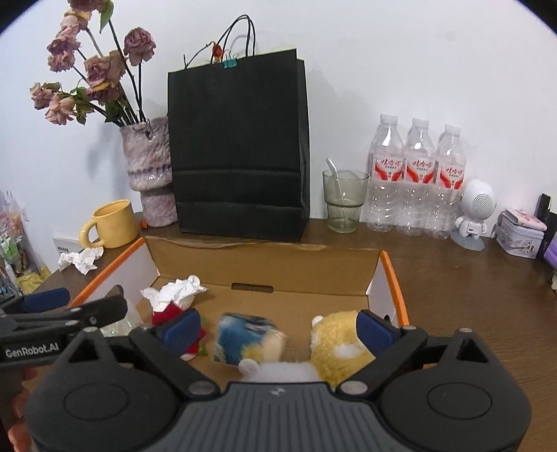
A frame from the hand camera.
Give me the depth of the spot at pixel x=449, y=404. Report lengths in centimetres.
4.2

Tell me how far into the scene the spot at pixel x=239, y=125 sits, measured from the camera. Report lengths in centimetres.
38.8

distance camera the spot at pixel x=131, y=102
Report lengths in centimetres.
44.5

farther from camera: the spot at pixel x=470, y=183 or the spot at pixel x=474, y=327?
spot at pixel x=470, y=183

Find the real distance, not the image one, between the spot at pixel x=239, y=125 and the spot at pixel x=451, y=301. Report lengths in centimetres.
42.3

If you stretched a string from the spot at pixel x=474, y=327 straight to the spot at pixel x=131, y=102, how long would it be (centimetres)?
75.4

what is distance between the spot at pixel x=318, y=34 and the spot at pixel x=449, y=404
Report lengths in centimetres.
54.6

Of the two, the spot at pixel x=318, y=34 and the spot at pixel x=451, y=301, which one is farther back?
spot at pixel x=318, y=34

